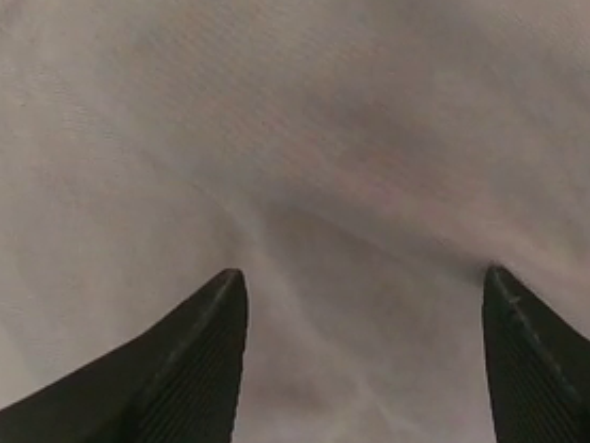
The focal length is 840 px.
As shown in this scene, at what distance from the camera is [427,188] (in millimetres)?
153

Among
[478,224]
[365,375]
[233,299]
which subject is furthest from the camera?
[365,375]

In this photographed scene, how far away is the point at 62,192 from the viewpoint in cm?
17.3

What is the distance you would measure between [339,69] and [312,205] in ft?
0.095

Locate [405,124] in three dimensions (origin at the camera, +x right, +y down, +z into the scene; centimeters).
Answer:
(2.0, -1.7, 14.7)

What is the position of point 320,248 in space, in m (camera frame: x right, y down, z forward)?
(0.005, 0.005, 0.166)

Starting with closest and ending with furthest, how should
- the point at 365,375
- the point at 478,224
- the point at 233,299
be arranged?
the point at 233,299, the point at 478,224, the point at 365,375

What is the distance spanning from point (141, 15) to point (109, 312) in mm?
70

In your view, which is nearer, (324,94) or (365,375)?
(324,94)

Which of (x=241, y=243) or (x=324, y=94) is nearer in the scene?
(x=324, y=94)

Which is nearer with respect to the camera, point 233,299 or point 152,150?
point 233,299

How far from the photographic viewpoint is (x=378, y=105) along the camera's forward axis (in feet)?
0.481

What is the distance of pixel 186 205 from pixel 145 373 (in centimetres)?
7.5

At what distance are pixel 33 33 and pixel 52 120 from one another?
0.018m

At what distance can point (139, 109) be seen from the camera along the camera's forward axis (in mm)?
159

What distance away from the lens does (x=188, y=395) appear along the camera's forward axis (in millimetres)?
104

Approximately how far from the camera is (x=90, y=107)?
16.1 centimetres

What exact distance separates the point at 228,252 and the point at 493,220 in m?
0.053

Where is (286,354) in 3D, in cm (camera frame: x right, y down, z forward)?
(-0.2, 2.8, 18.3)

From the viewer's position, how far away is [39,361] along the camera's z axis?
0.201 meters

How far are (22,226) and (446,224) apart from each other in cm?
8.9

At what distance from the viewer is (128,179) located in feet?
0.551

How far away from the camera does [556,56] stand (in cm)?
13.4
